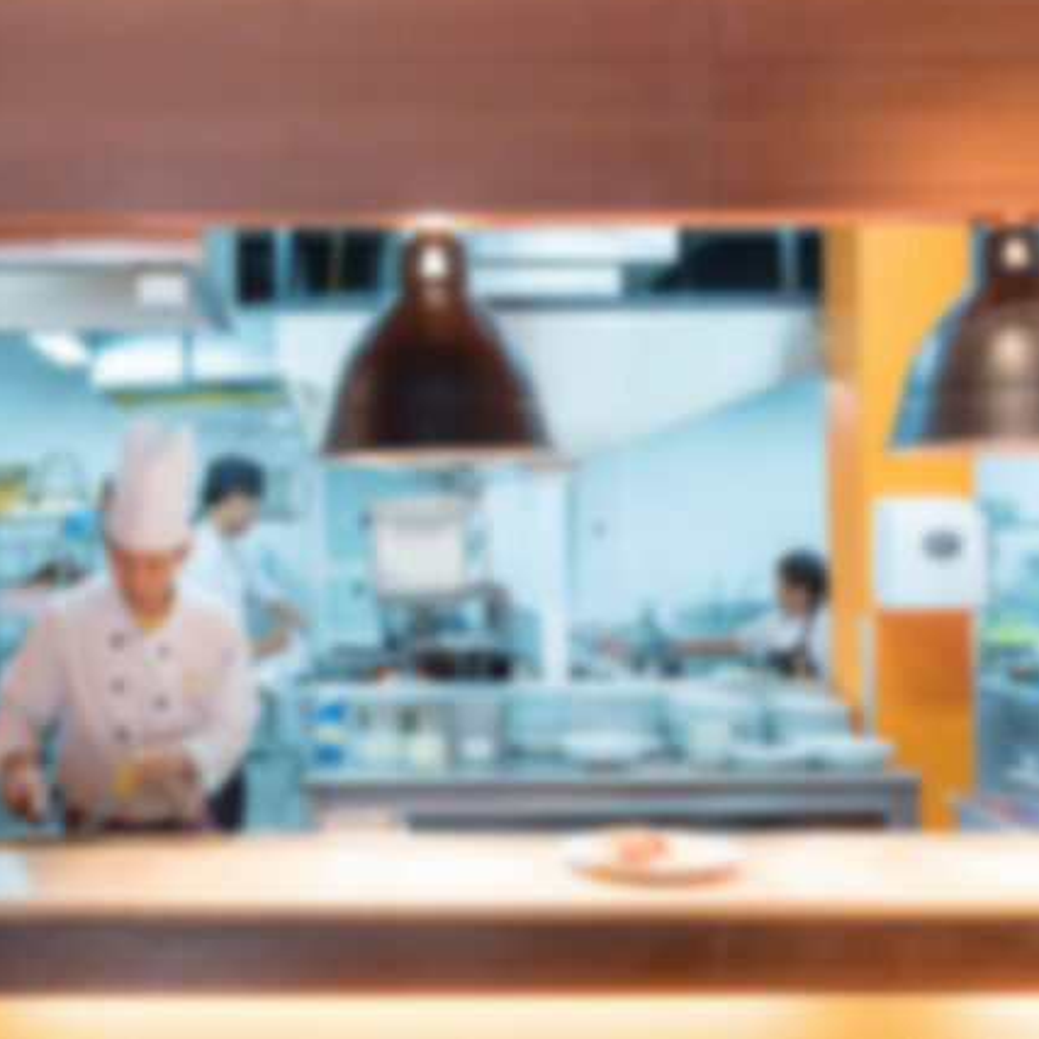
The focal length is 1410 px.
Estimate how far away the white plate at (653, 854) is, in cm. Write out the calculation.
Endpoints: (565, 856), (741, 856)
Physical size: about 25.9 cm
Apparent size = 741 - 565 = 176 px
Distance = focal length * physical size / apparent size = 1410 * 25.9 / 176 = 207.5 cm
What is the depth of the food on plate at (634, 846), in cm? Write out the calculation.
Endpoints: (608, 846), (670, 846)
Physical size: about 9.4 cm
Apparent size = 670 - 608 = 62 px
Distance = focal length * physical size / apparent size = 1410 * 9.4 / 62 = 213.8 cm
